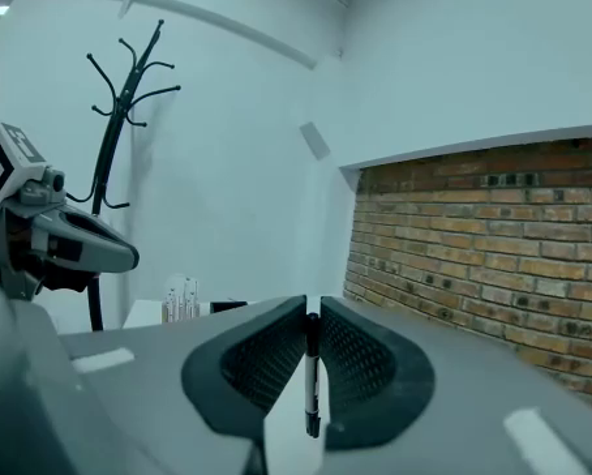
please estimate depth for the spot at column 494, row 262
Its depth is about 48.7 centimetres.

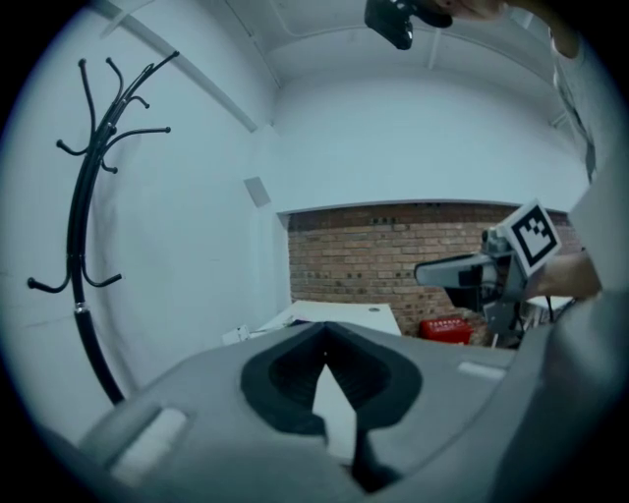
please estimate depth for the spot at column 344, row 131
Its depth is about 95.1 centimetres.

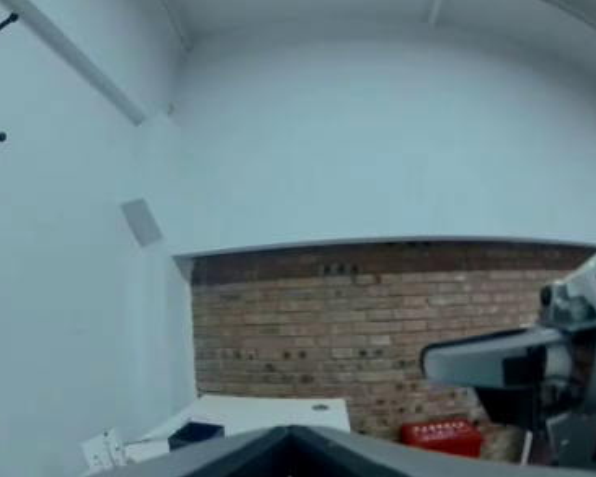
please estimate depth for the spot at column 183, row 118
Its depth is about 134.5 centimetres.

